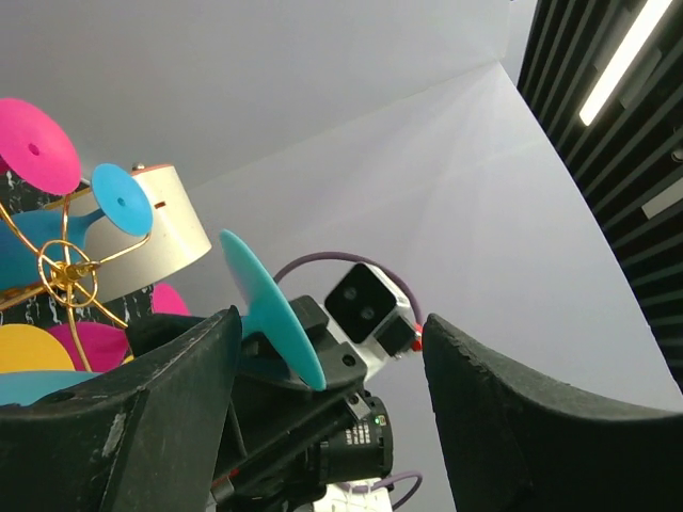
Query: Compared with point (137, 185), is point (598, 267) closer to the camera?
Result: No.
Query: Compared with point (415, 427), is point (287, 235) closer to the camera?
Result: No.
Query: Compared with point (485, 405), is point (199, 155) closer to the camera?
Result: No.
